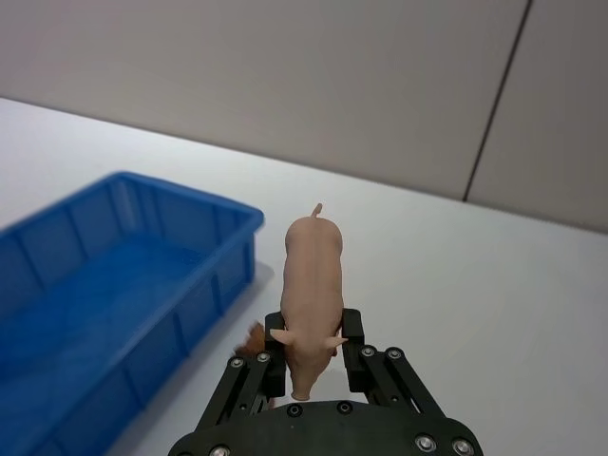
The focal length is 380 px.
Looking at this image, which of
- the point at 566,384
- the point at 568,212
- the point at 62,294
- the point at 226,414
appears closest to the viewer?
the point at 226,414

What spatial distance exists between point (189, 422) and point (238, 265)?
0.125 meters

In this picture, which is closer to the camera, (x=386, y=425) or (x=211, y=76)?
(x=386, y=425)

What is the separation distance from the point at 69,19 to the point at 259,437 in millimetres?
732

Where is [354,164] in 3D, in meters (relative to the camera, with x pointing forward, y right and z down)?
(0.543, 0.076, -0.092)

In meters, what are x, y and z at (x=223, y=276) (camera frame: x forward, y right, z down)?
(0.303, -0.063, 0.039)

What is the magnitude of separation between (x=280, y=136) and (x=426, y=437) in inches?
20.06

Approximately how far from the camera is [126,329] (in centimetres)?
30.9

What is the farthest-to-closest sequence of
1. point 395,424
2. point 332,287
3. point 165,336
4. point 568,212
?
point 568,212 → point 165,336 → point 332,287 → point 395,424

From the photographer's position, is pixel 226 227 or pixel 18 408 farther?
pixel 226 227

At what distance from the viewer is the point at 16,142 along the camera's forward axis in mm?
600

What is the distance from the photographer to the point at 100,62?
621mm

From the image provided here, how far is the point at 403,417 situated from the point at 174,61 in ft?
1.959

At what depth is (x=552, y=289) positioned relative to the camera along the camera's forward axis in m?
0.366

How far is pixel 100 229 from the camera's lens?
0.373 meters

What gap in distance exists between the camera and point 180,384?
27.1cm

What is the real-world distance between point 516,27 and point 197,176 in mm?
420

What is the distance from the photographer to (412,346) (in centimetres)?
30.7

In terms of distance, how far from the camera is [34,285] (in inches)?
12.75

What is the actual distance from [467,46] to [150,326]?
1.384 feet

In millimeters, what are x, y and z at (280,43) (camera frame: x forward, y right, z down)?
(492, -28, -245)

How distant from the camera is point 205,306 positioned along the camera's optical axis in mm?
291

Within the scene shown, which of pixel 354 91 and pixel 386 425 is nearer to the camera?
pixel 386 425
